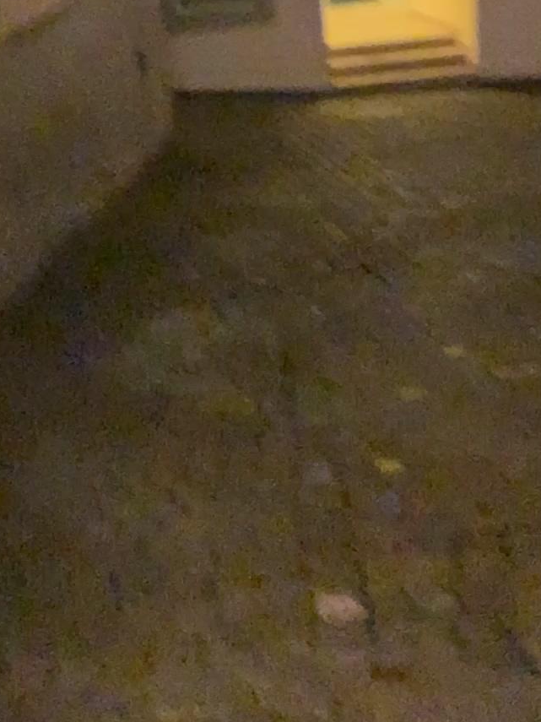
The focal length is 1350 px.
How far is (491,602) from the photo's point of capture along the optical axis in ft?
9.41

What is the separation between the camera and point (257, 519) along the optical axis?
135 inches

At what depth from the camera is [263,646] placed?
276cm

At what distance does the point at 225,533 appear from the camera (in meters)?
3.35

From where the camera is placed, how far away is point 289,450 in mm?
3908

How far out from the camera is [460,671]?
2603 mm

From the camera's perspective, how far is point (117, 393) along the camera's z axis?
4.56m

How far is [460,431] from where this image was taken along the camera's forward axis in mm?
3935
